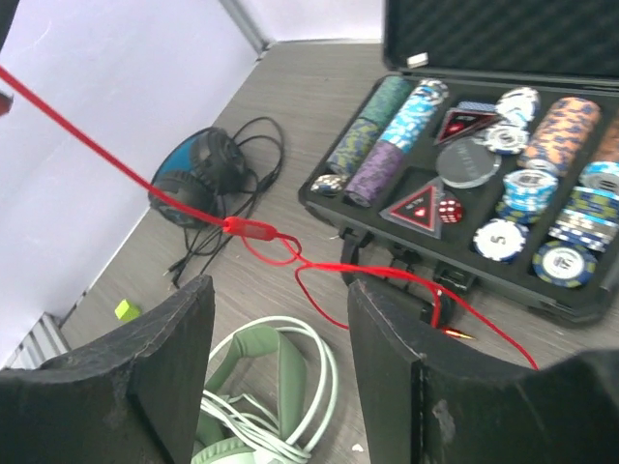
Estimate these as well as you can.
the case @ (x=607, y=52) L-R distance from jaws	Right: 0.297 metres
jaw tips to the case forward along the gripper's axis	0.289 metres
